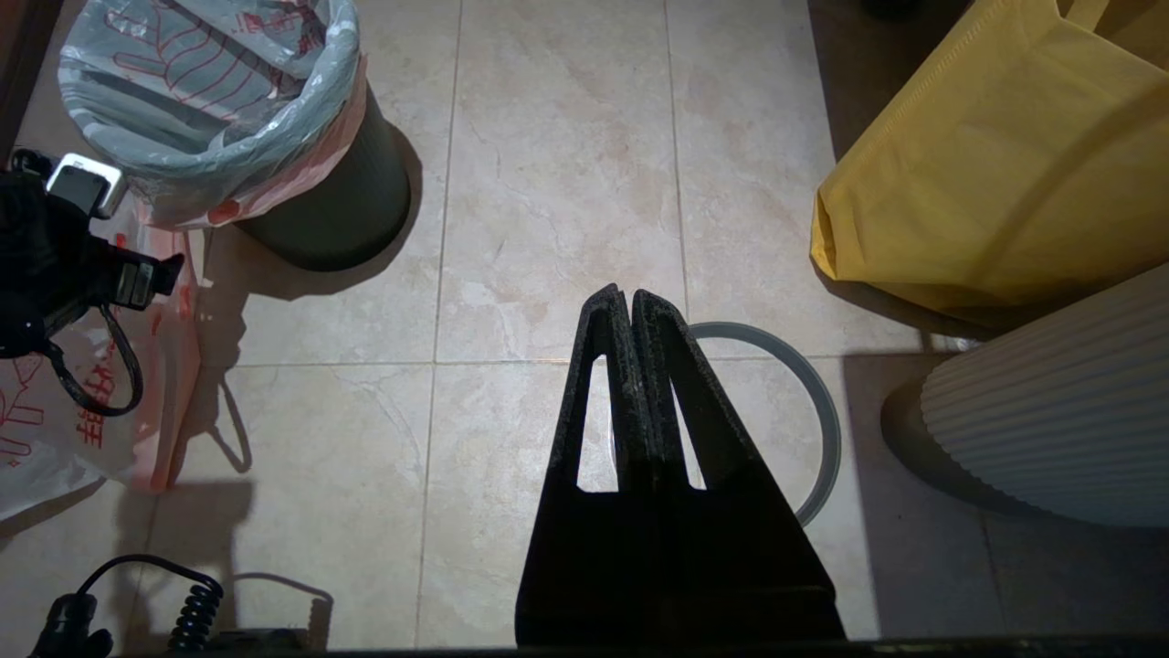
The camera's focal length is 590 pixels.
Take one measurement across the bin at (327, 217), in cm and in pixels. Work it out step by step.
Actual size: about 19.3 cm
Endpoints: (286, 261), (398, 144)
Apparent size = sqrt((398 - 286)^2 + (261 - 144)^2) = 162 px
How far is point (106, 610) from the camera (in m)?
0.629
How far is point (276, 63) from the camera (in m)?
0.546
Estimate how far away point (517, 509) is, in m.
0.650
